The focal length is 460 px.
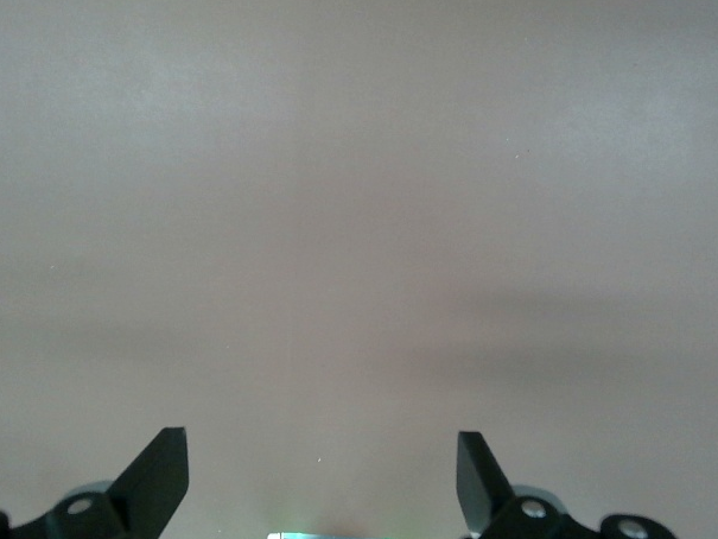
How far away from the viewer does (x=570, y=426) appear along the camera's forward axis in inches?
24.48

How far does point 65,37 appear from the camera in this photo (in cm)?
53.1

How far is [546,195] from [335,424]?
0.41 metres

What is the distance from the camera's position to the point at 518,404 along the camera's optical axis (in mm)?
617

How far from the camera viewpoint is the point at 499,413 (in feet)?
2.03

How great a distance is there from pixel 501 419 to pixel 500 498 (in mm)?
552

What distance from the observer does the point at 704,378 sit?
607mm

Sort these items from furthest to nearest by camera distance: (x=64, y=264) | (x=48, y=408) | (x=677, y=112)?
1. (x=48, y=408)
2. (x=64, y=264)
3. (x=677, y=112)

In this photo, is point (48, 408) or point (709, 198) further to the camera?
point (48, 408)

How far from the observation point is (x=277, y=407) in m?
0.62

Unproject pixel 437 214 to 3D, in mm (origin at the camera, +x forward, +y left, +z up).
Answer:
(569, -97, 68)

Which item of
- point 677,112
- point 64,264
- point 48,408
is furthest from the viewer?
point 48,408

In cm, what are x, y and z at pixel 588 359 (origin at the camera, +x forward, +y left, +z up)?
(60.4, -30.3, -11.8)

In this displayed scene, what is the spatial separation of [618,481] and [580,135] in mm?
476

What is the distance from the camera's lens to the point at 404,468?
2.092 ft

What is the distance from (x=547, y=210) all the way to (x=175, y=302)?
19.15 inches

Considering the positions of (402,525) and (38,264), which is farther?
(402,525)

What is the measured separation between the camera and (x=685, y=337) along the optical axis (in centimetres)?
59.7

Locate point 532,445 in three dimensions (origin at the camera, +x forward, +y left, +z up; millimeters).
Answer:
(628, -239, -243)

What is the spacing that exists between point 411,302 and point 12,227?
0.52 m

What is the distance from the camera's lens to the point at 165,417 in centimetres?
62.6

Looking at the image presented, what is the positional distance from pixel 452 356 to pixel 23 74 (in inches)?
24.79

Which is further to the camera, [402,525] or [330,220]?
[402,525]
